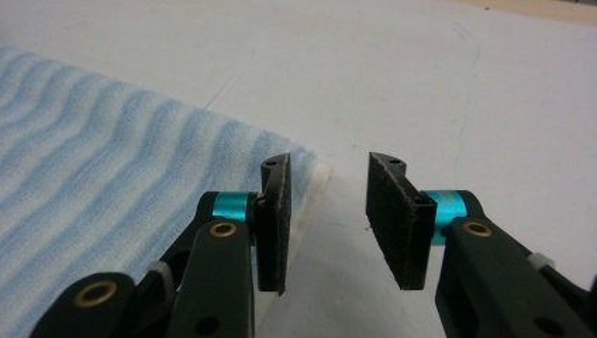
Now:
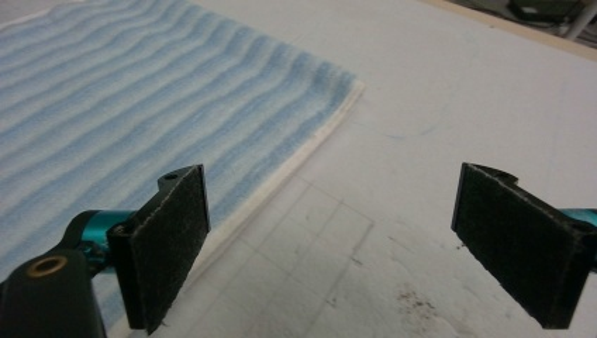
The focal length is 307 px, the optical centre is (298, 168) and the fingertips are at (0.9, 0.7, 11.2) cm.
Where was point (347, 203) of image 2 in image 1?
out of view
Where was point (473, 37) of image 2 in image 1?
[467, 30]
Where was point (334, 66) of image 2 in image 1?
[278, 140]
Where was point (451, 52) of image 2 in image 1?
[444, 61]
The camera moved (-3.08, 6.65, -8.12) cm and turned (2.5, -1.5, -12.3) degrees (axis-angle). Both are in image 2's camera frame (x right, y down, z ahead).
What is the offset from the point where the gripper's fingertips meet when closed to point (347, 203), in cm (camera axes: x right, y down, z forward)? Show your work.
Match in image 1: out of view, so can't triangulate
Depth ≈ 16.6 cm
Right of the camera = (x - centre x) × depth / focal length = (347 - 298) × 16.6 / 307 = 2.6 cm
Down from the camera = (y - centre y) × depth / focal length = (203 - 168) × 16.6 / 307 = 1.9 cm
Offset = (right, down, depth) - fingertips = (2.6, 1.9, 16.6) - (0.9, 0.7, 11.2) = (1.7, 1.2, 5.4) cm
Between the fingers? no
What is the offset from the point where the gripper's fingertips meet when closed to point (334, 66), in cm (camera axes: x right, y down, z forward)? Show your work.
Match in image 1: (278, 140)
Lens distortion: small
Corrected for the turn = (278, 140) rotated by (-2.5, 1.5, 12.3) degrees = (291, 151)
Parallax in y = 151 - 66 = 85 px
Pixels from centre = 151 - 168 = -17 px
Depth = (focal length × move down - pixels from centre × move ahead) / parallax = (307 × 6.65 - (-17) × (-8.12)) / 85 = (2041.55 - 138.04) / 85 = 1903.51 / 85 = 22.4 cm
Right of the camera = (x - centre x) × depth / focal length = (334 - 298) × 22.4 / 307 = 2.6 cm
Down from the camera = (y - centre y) × depth / focal length = (66 - 168) × 22.4 / 307 = -7.4 cm
Offset = (right, down, depth) - fingertips = (2.6, -7.4, 22.4) - (0.9, 0.7, 11.2) = (1.7, -8.1, 11.2) cm
Between the fingers? no
